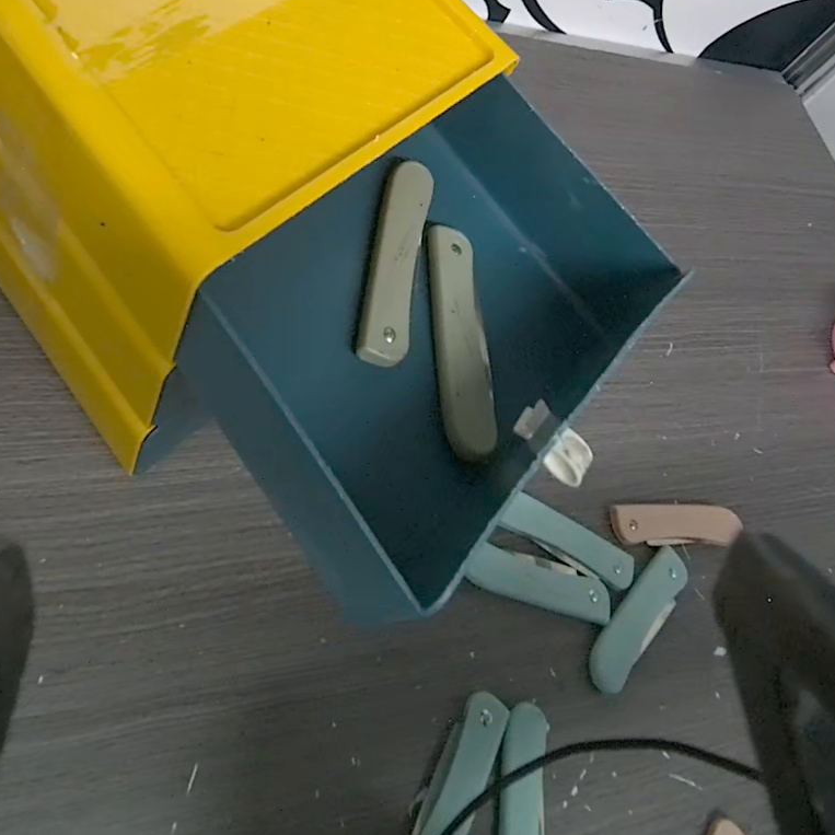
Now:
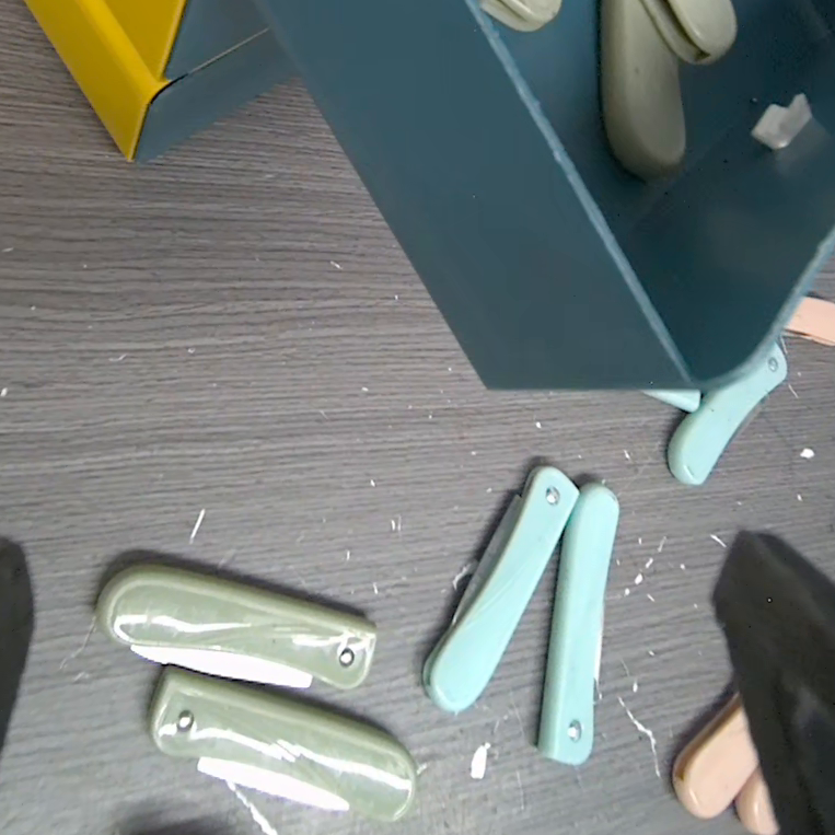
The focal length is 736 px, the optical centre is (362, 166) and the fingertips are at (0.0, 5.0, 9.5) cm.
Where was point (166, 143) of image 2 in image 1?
[158, 456]
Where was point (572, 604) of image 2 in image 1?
[514, 818]
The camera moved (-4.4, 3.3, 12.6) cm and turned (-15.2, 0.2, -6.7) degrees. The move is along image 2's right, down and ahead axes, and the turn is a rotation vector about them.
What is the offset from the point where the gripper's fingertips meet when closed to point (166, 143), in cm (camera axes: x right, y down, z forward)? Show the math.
In image 1: (158, 456)
Lens distortion: small, but non-square pixels can throw off triangulation
Depth ≈ 29.2 cm
Right of the camera = (x - centre x) · depth / focal length = (166 - 362) · 29.2 / 736 = -7.8 cm
Down from the camera = (y - centre y) · depth / focal length = (143 - 166) · 29.2 / 736 = -0.9 cm
From the fingertips = (right, down, depth) - fingertips = (-7.8, -0.9, 29.2) - (0.0, 5.0, 9.5) = (-7.8, -5.9, 19.7) cm
Is that point where the fingertips would close? no
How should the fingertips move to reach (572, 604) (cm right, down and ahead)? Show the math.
In image 1: (514, 818)
Lens distortion: small
Without the rotation = (514, 818) rotated by (15.2, -0.2, 6.7) degrees = (432, 540)
Disparity in x = 432 - 572 = -140 px
Pixels from centre = 432 - 362 = 70 px
Depth = (focal length · move right - pixels from centre · move ahead) / disparity = (736 · (-4.4) - 70 · 12.6) / (-140) = (-3238.4 - 882) / (-140) = -4120.4 / (-140) = 29.4 cm
Right of the camera ≈ 8.4 cm
Down from the camera ≈ 16.4 cm
From the fingertips = (right, down, depth) - fingertips = (8.4, 16.4, 29.4) - (0.0, 5.0, 9.5) = (8.4, 11.4, 19.9) cm
Is that point where the fingertips would close? no
